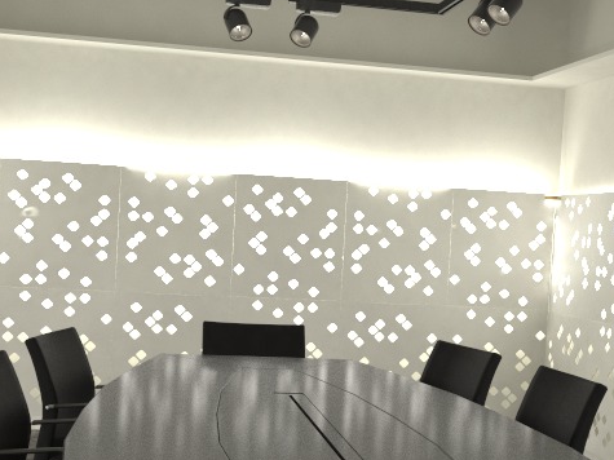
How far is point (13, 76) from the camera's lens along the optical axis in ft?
20.0

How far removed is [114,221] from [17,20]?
1153 millimetres

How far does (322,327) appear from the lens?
620cm

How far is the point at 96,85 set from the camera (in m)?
6.15

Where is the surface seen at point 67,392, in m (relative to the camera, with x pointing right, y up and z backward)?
(-0.81, -0.55, -3.93)

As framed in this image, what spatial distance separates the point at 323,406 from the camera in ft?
10.7

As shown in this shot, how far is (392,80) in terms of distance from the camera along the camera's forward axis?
20.9 feet

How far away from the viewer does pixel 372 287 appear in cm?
622

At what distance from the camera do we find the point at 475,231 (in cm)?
630

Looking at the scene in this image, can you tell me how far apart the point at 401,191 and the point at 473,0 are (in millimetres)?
1171

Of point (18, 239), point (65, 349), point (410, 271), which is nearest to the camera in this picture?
point (65, 349)

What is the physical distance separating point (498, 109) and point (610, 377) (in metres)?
1.70

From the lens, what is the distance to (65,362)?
3.98 m

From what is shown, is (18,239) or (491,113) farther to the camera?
(491,113)

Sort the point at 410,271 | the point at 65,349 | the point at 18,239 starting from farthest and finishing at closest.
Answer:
the point at 410,271
the point at 18,239
the point at 65,349

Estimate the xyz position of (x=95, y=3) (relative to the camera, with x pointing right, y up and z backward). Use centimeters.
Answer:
(-110, 118, -614)

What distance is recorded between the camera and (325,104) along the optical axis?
6.32 metres

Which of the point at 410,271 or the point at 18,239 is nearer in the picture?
the point at 18,239

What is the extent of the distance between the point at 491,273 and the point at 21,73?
273cm

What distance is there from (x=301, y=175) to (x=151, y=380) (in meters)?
2.85

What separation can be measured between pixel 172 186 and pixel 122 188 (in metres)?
0.30

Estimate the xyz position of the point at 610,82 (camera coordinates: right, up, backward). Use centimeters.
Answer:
(157, 77, -587)

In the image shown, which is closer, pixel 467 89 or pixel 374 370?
pixel 374 370
